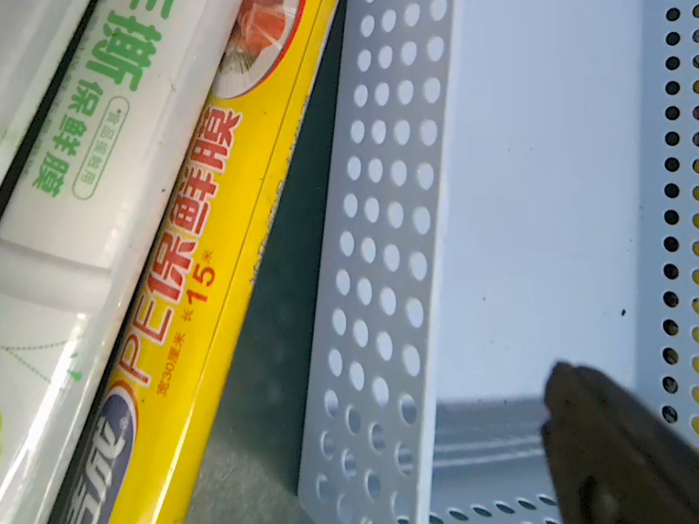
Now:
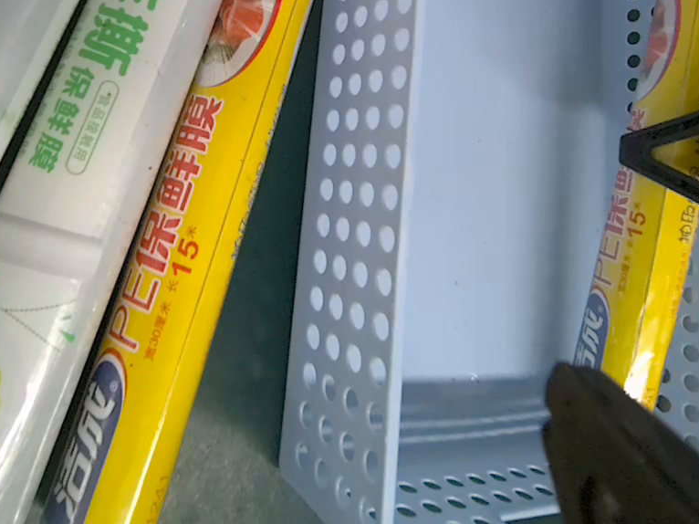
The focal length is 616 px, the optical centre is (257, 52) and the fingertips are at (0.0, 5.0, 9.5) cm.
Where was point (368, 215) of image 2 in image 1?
[397, 238]
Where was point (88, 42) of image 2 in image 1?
[96, 53]
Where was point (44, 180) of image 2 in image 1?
[48, 205]
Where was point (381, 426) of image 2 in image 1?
[412, 464]
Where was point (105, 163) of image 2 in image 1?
[114, 187]
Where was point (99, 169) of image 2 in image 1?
[107, 193]
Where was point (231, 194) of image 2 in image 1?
[249, 215]
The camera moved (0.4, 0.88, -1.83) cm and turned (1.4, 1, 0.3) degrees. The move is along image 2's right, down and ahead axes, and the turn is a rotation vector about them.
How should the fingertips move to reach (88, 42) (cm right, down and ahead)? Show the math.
In image 1: (96, 53)
Lens distortion: small
Corrected for the turn = (96, 53) rotated by (-1.4, -1, -0.3) degrees = (84, 69)
Disparity in y = 69 - 42 = 27 px
Pixels from centre = 69 - 52 = 17 px
Depth = (focal length * move down - pixels from centre * move ahead) / disparity = (616 * 0.88 - 17 * (-1.83)) / 27 = (542.08 - (-31.11)) / 27 = 573.19 / 27 = 21.2 cm
Right of the camera = (x - centre x) * depth / focal length = (88 - 257) * 21.2 / 616 = -5.8 cm
Down from the camera = (y - centre y) * depth / focal length = (42 - 52) * 21.2 / 616 = -0.3 cm
From the fingertips = (right, down, depth) - fingertips = (-5.8, -0.3, 21.2) - (0.0, 5.0, 9.5) = (-5.8, -5.3, 11.7) cm
Between the fingers? no
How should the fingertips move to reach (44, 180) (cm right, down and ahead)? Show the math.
In image 1: (48, 205)
Lens distortion: small
Corrected for the turn = (48, 205) rotated by (-1.4, -1, -0.3) degrees = (35, 223)
Disparity in y = 223 - 180 = 43 px
Pixels from centre = 223 - 52 = 171 px
Depth = (focal length * move down - pixels from centre * move ahead) / disparity = (616 * 0.88 - 171 * (-1.83)) / 43 = (542.08 - (-312.93)) / 43 = 855.01 / 43 = 19.9 cm
Right of the camera: about -6.9 cm
Down from the camera: about 3.9 cm
From the fingertips = (right, down, depth) - fingertips = (-6.9, 3.9, 19.9) - (0.0, 5.0, 9.5) = (-6.9, -1.1, 10.4) cm
Between the fingers? no
